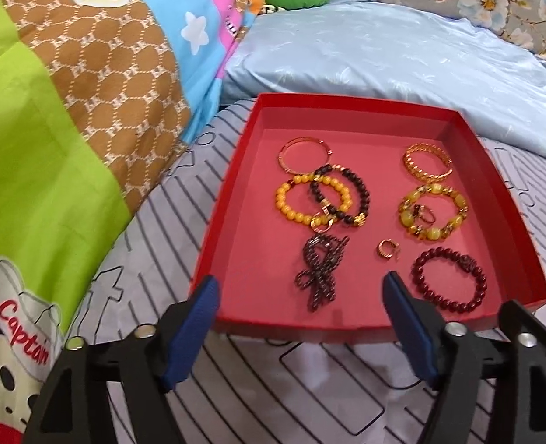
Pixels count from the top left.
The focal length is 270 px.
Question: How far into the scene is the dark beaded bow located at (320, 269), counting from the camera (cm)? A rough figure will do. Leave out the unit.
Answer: 19

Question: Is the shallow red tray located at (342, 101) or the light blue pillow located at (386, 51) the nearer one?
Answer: shallow red tray

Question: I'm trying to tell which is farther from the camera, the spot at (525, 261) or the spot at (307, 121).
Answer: spot at (307, 121)

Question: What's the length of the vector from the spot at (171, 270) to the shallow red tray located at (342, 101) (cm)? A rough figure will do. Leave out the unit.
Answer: 24

